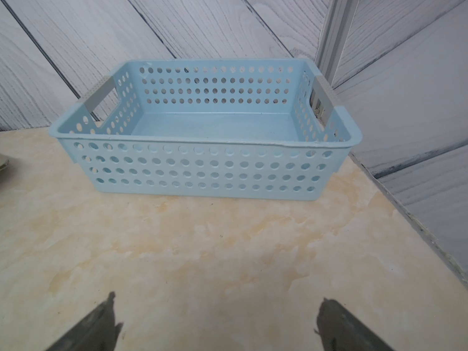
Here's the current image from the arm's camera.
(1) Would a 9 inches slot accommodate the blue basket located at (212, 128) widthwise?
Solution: No.
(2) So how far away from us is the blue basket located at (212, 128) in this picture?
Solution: I'd estimate 33.2 centimeters.
